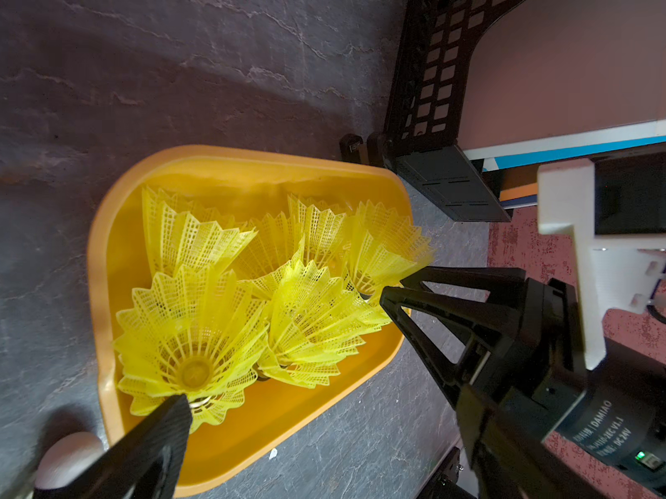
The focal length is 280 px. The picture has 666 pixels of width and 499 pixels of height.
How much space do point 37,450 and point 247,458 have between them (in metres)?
0.108

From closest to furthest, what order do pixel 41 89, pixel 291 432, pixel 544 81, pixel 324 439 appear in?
pixel 41 89 < pixel 291 432 < pixel 544 81 < pixel 324 439

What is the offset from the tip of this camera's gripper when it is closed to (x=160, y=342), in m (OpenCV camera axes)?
(-0.076, -0.010, 0.030)

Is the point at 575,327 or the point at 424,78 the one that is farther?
the point at 424,78

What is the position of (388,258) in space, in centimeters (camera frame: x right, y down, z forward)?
(4.0, 0.6, 20.6)

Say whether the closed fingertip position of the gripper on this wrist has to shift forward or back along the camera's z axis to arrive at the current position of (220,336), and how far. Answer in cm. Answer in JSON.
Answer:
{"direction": "forward", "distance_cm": 4.5}

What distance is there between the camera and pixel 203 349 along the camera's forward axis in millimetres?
136

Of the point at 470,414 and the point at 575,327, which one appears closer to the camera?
the point at 470,414

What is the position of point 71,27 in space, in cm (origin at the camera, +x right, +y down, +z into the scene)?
(-13.4, -10.7, 13.9)

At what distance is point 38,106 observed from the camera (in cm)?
13.3

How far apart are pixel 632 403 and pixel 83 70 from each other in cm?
31.6

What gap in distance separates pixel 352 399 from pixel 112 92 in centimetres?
34.4

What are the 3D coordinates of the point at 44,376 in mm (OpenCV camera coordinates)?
(-151, 62, 142)

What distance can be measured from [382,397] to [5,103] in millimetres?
423

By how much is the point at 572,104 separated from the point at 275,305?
0.289m

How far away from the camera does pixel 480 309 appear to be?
0.157 metres

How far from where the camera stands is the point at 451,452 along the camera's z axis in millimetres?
585

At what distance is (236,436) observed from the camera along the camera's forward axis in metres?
0.169

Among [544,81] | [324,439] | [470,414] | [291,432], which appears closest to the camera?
[470,414]

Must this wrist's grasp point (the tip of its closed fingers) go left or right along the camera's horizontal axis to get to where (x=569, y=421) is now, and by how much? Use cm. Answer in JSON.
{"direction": "right", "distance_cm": 12.1}

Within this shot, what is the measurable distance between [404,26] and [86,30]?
33.9 cm

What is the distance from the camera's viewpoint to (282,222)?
19.4 centimetres

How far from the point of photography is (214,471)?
14.7 centimetres

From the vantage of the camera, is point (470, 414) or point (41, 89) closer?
point (470, 414)

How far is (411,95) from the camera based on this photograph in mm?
329

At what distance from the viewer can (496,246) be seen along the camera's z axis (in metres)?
0.718

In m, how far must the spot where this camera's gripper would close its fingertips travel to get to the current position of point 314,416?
0.116
